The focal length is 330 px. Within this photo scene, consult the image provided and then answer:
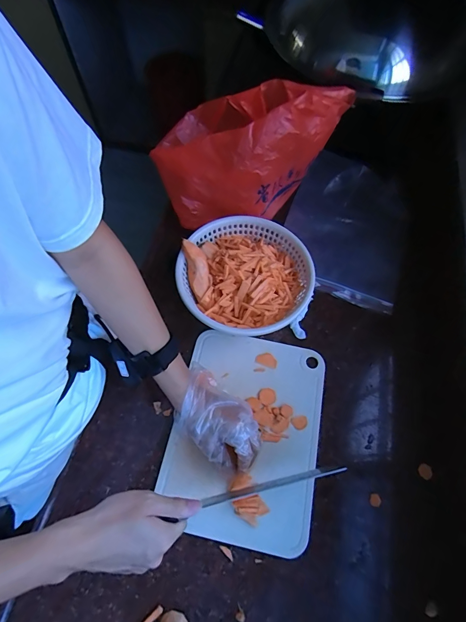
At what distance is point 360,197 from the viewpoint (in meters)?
0.717

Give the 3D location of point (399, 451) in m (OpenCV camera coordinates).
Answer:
(0.250, 0.211, 0.492)

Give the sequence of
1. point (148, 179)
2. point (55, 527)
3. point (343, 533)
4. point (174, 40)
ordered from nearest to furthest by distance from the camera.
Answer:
point (55, 527), point (343, 533), point (148, 179), point (174, 40)

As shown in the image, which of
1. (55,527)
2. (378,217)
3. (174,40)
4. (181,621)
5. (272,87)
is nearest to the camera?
(55,527)

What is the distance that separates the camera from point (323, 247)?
648mm

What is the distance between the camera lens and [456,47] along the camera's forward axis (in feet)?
2.217

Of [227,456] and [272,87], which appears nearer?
[227,456]

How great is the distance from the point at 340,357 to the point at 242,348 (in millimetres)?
167

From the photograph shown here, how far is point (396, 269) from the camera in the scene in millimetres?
629

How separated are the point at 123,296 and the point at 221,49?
4.939ft

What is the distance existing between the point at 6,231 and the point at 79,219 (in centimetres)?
6.0

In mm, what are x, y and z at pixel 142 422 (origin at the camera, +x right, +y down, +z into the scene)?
(-140, 171, 505)

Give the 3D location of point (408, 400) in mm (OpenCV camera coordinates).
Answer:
(278, 141, 520)

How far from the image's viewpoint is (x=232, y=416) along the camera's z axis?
432 mm

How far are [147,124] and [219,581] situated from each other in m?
2.152

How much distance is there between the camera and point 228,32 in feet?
4.266

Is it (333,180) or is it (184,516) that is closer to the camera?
(184,516)

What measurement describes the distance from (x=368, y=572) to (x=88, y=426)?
0.438 m

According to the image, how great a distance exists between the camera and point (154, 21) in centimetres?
153.7

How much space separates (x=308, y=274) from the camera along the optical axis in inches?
21.38

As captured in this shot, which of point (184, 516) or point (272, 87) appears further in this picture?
point (272, 87)

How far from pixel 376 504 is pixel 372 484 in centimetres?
2.6

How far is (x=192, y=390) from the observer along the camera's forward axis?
1.432 ft
